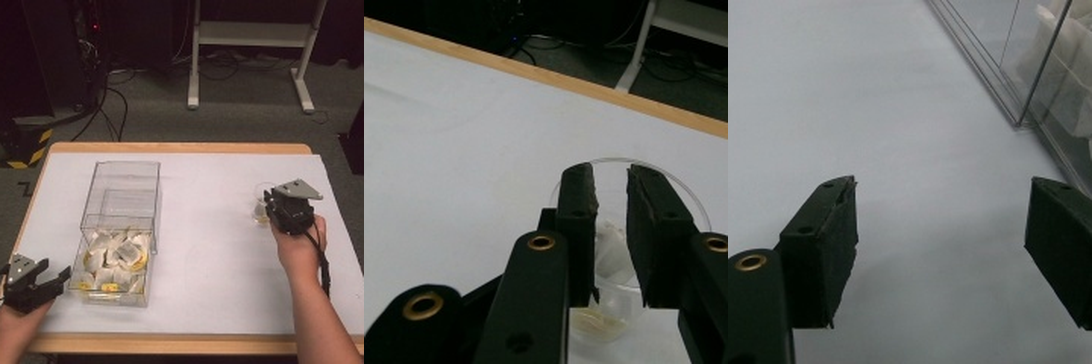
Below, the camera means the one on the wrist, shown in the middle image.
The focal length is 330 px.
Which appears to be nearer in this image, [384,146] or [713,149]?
[384,146]

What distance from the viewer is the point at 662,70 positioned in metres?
1.799

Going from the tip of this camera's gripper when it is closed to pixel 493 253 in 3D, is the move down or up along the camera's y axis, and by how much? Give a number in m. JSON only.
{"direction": "down", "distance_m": 0.043}

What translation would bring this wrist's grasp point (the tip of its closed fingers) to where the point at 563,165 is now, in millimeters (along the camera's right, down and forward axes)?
(-6, -20, 180)

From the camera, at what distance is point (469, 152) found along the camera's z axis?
0.967 ft

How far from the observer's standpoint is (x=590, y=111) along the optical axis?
34.5 cm

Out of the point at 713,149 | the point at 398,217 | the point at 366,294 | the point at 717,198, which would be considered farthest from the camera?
the point at 713,149

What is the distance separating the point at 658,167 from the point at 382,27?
1.364ft

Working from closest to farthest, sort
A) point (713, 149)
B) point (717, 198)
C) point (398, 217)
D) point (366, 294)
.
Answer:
1. point (366, 294)
2. point (398, 217)
3. point (717, 198)
4. point (713, 149)

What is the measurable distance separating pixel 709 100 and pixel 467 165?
5.526ft

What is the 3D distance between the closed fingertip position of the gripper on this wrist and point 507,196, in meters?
0.162

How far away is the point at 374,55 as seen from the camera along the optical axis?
1.277 feet

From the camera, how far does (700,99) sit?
163.5 centimetres

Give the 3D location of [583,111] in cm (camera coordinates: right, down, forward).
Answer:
(4.0, -7.4, 34.4)

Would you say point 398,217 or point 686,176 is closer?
point 398,217

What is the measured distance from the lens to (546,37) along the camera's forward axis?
1.937 m

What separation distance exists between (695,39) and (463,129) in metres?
1.948

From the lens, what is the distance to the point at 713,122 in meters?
0.382

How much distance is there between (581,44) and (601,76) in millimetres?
318

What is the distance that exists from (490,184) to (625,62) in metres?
1.756

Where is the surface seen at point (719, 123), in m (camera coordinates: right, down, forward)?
(0.213, -0.072, 0.382)

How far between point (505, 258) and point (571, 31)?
176.7 centimetres

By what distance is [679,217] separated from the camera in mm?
75

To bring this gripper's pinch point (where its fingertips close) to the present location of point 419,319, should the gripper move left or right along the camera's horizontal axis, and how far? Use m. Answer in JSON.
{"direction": "left", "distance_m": 0.043}

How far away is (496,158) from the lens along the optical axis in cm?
29.2

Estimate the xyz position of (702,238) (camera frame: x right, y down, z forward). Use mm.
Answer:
(35, 13, 70)

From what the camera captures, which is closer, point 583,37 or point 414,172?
point 414,172
